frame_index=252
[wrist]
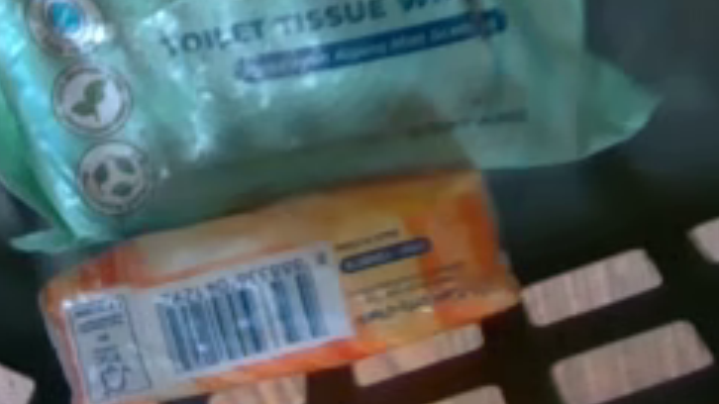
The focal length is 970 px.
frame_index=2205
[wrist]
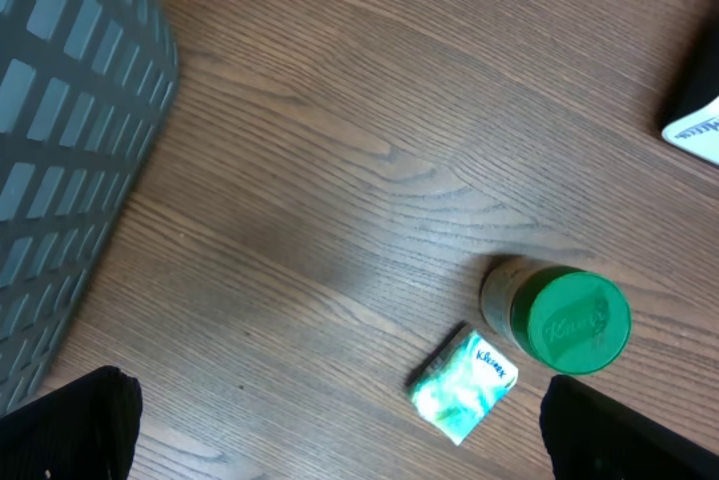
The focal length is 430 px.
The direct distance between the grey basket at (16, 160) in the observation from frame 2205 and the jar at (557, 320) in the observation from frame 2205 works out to 28.9 centimeters.
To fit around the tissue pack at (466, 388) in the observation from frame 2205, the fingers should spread 7.4 centimeters.
